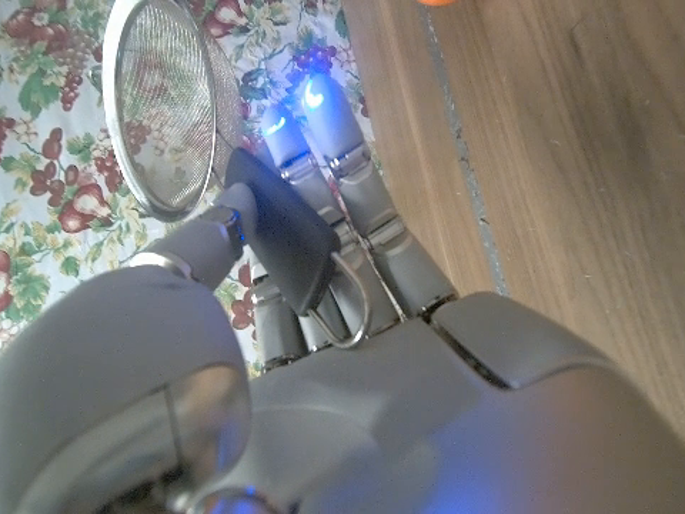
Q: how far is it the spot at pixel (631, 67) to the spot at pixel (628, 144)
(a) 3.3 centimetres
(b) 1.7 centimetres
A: a
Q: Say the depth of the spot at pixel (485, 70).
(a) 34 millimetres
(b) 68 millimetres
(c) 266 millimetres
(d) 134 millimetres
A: c
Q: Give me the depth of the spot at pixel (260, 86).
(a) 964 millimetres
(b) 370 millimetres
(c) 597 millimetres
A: c
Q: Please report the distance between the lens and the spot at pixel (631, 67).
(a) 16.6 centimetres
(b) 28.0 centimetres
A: a
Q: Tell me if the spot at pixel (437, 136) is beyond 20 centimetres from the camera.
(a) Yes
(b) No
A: a
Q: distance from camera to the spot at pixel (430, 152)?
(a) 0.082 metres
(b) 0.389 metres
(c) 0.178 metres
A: b
